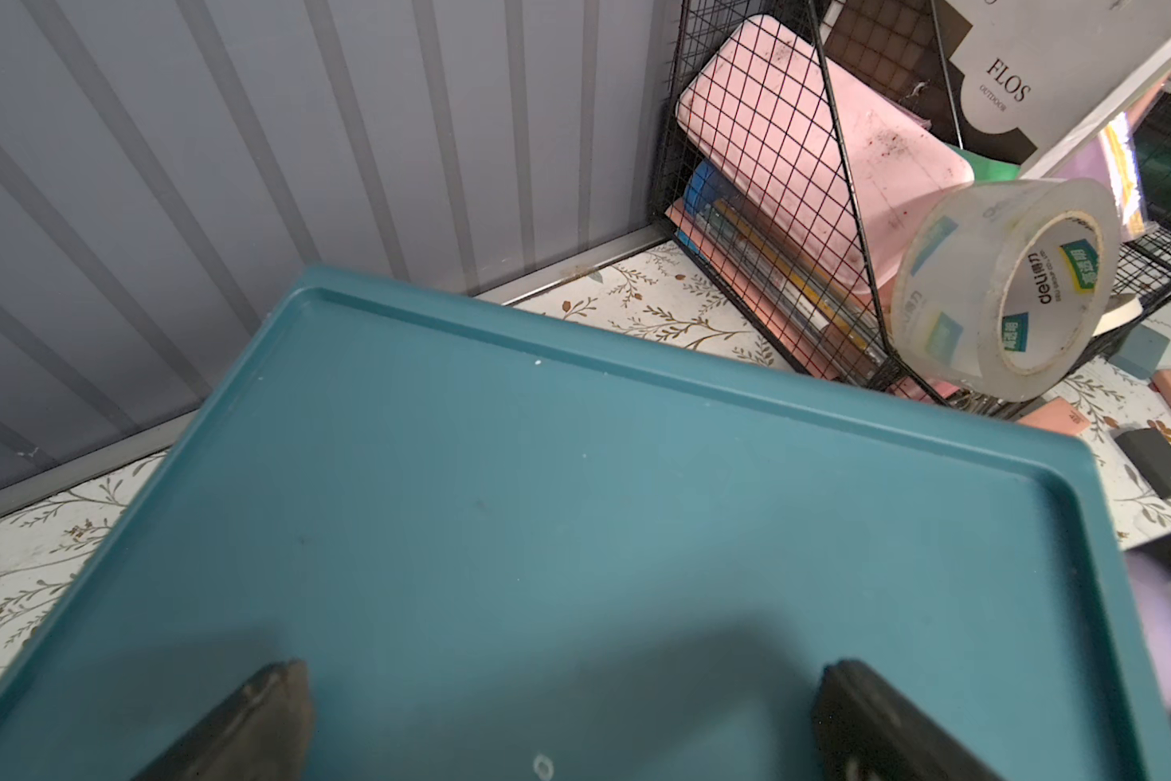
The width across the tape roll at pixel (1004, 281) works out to 11.6 cm.
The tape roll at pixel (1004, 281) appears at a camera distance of 26.1 cm.
